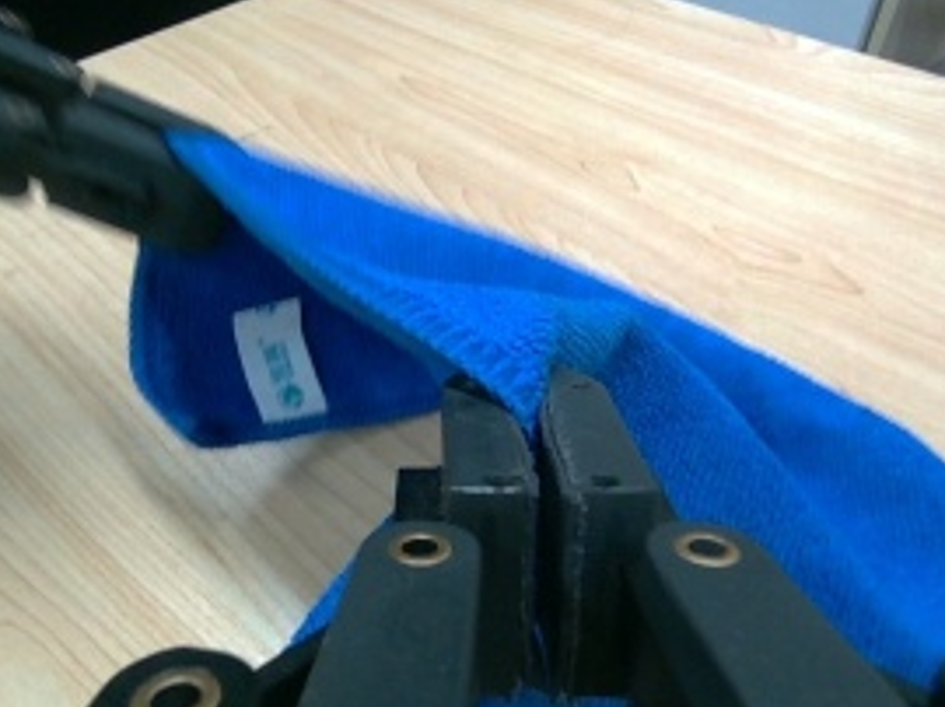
- Estimate the small white label's real width, not how big it looks in the image. (Unit: mm)
- about 20mm
- Of the two, the small white label and the thick hem, which is closest to the camera?
- the thick hem
- How far apart are the small white label at column 278, row 369 and the thick hem at column 533, row 418 in real space, point to point, in mm?
- about 128mm
